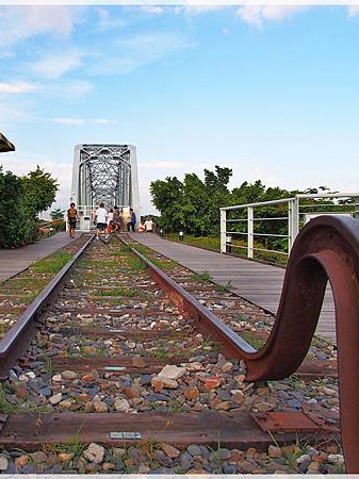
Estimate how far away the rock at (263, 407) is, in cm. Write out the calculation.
Edges: (252, 406), (275, 407)
Physical size ~ 10.6 cm
Size in pixels = sqrt((275 - 252)**2 + (407 - 406)**2) = 23 px
Focal length ~ 510 px
Distance from the camera = focal length * physical size / size in pixels = 510 * 10.6 / 23 = 235.0 cm
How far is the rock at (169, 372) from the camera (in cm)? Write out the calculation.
Edges: (158, 373), (185, 373)
Physical size ~ 15.2 cm
Size in pixels = 185 - 158 = 27 px
Distance from the camera = focal length * physical size / size in pixels = 510 * 15.2 / 27 = 287.1 cm
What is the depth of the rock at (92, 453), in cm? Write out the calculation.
Edges: (83, 451), (103, 460)
Physical size ~ 8.0 cm
Size in pixels = sqrt((103 - 83)**2 + (460 - 451)**2) = 22 px
Distance from the camera = focal length * physical size / size in pixels = 510 * 8.0 / 22 = 185.5 cm
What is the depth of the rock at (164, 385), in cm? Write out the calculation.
Edges: (151, 385), (177, 380)
Physical size ~ 13.4 cm
Size in pixels = sqrt((177 - 151)**2 + (385 - 380)**2) = 26 px
Distance from the camera = focal length * physical size / size in pixels = 510 * 13.4 / 26 = 262.8 cm
